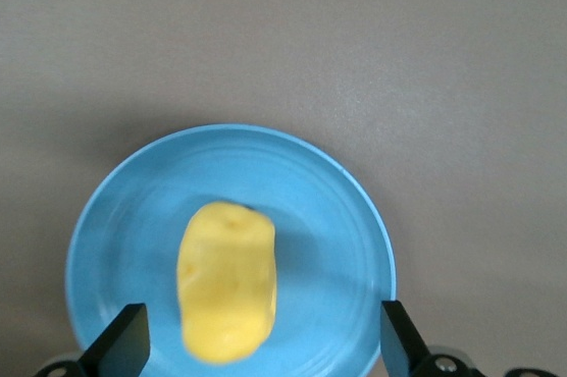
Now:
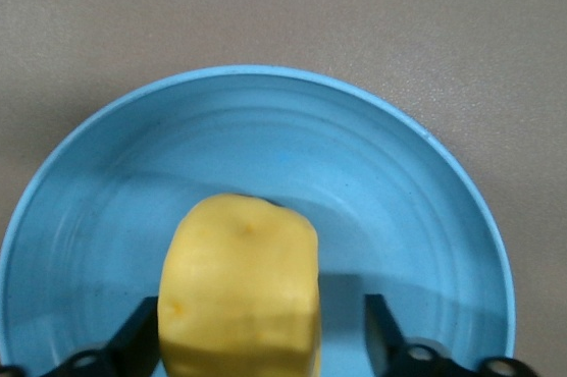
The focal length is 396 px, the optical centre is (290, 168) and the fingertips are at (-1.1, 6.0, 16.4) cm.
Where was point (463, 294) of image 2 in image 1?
[368, 265]
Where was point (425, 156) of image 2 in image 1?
[345, 182]
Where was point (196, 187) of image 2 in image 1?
[201, 195]
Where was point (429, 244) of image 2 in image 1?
[349, 235]
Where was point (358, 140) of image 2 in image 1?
[304, 169]
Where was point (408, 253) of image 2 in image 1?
[335, 240]
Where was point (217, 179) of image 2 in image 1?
[215, 191]
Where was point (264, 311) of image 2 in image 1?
[241, 270]
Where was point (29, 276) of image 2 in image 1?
[91, 246]
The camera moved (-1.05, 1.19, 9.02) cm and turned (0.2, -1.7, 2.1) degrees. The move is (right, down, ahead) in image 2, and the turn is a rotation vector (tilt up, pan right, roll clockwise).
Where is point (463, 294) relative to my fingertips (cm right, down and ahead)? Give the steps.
Same point in image 1: (368, 265)
Lens distortion: small
Corrected for the turn = (368, 265) rotated by (-0.2, 1.7, -2.1) degrees = (384, 264)
Shift in x = 384 - 463 = -79 px
Pixels from centre = 384 - 290 = 94 px
Depth = (focal length * move right - pixels from centre * move ahead) / shift = (396 * (-1.05) - 94 * 9.02) / (-79) = (-415.8 - 847.88) / (-79) = -1263.68 / (-79) = 16.0 cm
Right of the camera = (x - centre x) * depth / focal length = (463 - 290) * 16.0 / 396 = 7.0 cm
Down from the camera = (y - centre y) * depth / focal length = (294 - 168) * 16.0 / 396 = 5.1 cm
From the fingertips = (right, down, depth) - fingertips = (7.0, 5.1, 16.0) - (-1.1, 6.0, 16.4) = (8.1, -0.9, -0.4) cm
Would closing now pinch that exact spot? no
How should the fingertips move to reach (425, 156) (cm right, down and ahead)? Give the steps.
Same point in image 1: (345, 182)
Lens distortion: small
Corrected for the turn = (345, 182) rotated by (-0.2, 1.7, -2.1) degrees = (358, 181)
Shift in x = 358 - 425 = -67 px
Pixels from centre = 358 - 290 = 68 px
Depth = (focal length * move right - pixels from centre * move ahead) / shift = (396 * (-1.05) - 68 * 9.02) / (-67) = (-415.8 - 613.36) / (-67) = -1029.16 / (-67) = 15.4 cm
Right of the camera = (x - centre x) * depth / focal length = (425 - 290) * 15.4 / 396 = 5.2 cm
Down from the camera = (y - centre y) * depth / focal length = (156 - 168) * 15.4 / 396 = -0.5 cm
From the fingertips = (right, down, depth) - fingertips = (5.2, -0.5, 15.4) - (-1.1, 6.0, 16.4) = (6.3, -6.5, -1.0) cm
Would closing now pinch that exact spot? no
